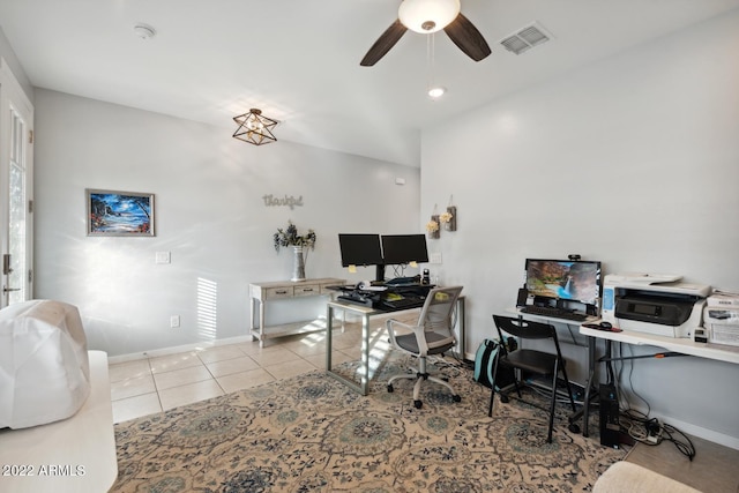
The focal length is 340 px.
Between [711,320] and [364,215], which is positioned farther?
[364,215]

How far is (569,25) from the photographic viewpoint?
7.68ft

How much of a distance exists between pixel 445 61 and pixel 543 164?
130cm

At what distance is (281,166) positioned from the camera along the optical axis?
4.75 meters

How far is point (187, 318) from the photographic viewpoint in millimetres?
4027

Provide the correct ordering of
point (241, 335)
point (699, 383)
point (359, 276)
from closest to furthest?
point (699, 383), point (241, 335), point (359, 276)

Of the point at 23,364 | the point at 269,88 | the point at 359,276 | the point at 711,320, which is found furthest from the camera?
the point at 359,276

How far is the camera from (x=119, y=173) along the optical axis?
11.9ft

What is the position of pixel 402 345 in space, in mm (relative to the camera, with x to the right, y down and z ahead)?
(280, 846, 2877)

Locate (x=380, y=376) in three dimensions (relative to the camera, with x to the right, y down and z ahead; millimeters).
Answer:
(108, 1284, 3322)

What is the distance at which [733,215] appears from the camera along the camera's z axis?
2.21 metres

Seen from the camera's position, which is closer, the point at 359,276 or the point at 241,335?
the point at 241,335

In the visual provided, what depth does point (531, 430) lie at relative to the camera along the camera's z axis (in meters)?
2.38

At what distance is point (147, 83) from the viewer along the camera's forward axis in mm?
3133

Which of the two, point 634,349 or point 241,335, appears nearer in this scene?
point 634,349

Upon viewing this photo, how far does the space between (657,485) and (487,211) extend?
2.84 metres

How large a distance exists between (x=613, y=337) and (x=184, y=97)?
423 centimetres

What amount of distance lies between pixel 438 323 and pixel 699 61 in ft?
8.72

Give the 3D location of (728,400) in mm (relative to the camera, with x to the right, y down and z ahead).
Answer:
(2368, 1014, 2230)

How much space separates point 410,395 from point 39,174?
159 inches

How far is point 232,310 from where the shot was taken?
436cm

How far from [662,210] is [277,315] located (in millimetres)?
4281

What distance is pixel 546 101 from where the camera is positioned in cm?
310
